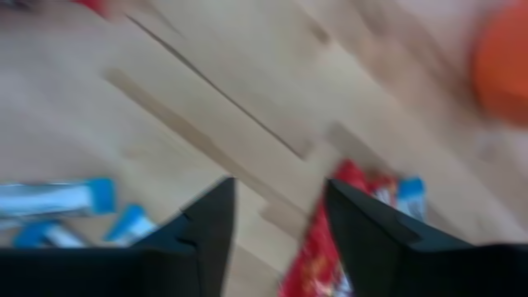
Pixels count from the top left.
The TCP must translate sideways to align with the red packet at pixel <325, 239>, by 0.041 metres to the right.
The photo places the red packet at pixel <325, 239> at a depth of 0.222 metres.
